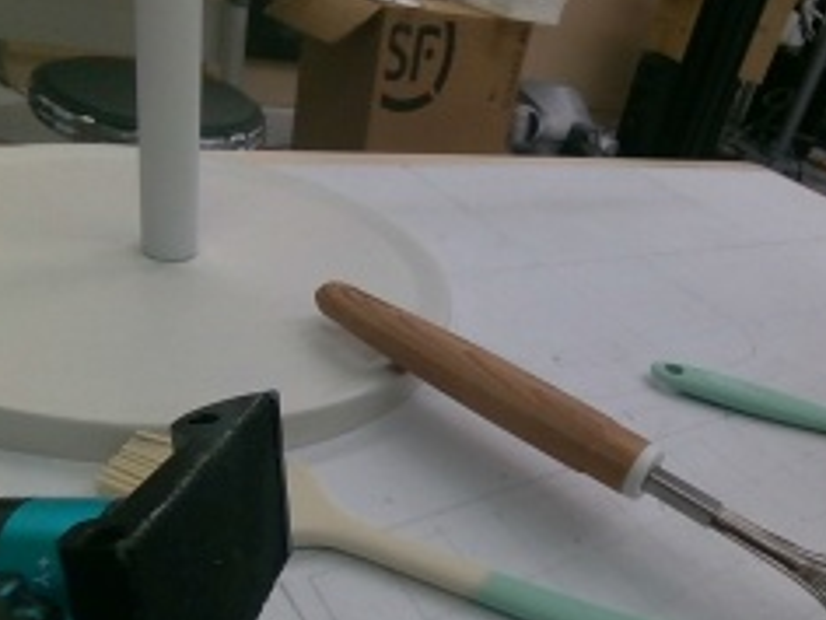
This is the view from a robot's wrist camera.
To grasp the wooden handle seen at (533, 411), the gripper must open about 1.6 centimetres.
